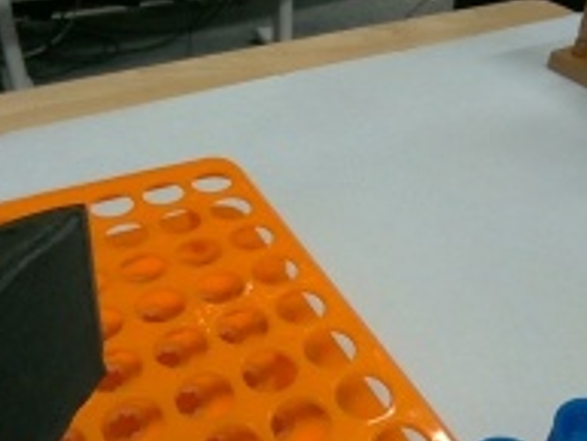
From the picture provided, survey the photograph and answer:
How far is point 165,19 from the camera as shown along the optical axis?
220.7cm

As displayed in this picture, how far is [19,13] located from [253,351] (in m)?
2.145

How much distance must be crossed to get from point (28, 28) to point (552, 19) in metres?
1.830

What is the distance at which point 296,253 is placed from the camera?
26.8 cm

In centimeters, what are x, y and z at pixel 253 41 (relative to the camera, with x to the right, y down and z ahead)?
(-12.0, -57.2, 211.7)

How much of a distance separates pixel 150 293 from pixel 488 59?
406 millimetres

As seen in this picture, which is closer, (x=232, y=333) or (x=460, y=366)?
(x=232, y=333)

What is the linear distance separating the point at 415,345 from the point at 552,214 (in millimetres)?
139

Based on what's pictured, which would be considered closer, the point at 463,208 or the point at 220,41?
the point at 463,208

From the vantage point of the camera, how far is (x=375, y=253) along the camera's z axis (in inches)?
13.50

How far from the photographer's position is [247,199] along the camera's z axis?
297mm

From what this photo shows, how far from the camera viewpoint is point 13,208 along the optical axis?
0.944 ft

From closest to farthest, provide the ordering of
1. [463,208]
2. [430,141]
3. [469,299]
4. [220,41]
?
1. [469,299]
2. [463,208]
3. [430,141]
4. [220,41]

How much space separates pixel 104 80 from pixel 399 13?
202.0 centimetres

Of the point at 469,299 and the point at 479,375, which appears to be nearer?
the point at 479,375

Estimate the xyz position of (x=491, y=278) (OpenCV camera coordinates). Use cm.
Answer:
(10.1, 2.9, 32.8)

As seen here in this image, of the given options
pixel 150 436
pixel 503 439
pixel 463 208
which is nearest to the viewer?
pixel 503 439

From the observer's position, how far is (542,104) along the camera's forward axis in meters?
0.483

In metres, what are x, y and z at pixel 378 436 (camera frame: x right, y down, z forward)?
(0.026, 0.066, 0.200)

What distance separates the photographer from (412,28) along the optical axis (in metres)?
0.651

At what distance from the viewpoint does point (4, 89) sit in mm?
1789

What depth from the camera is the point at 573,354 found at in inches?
11.37

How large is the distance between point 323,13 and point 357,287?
2162 millimetres
